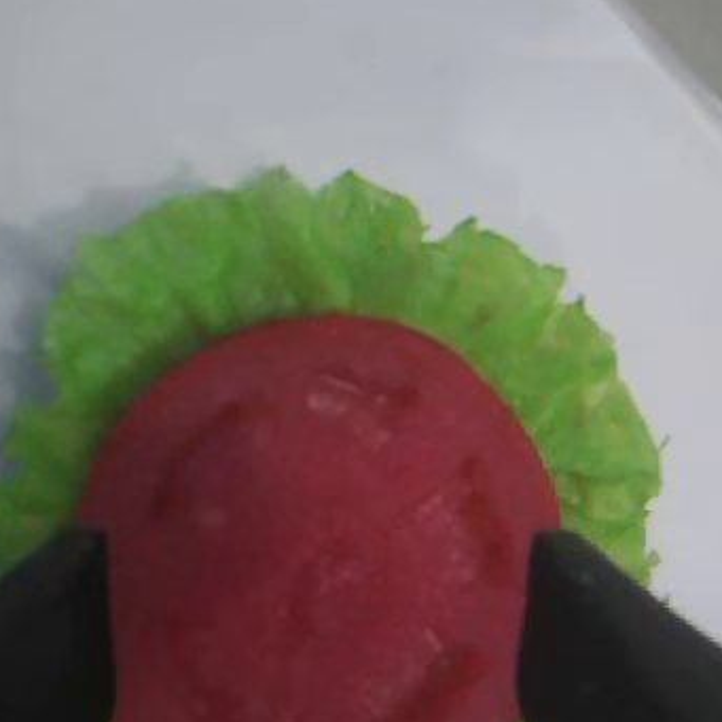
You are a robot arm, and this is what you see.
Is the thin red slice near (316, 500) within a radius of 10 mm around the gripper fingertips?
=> No
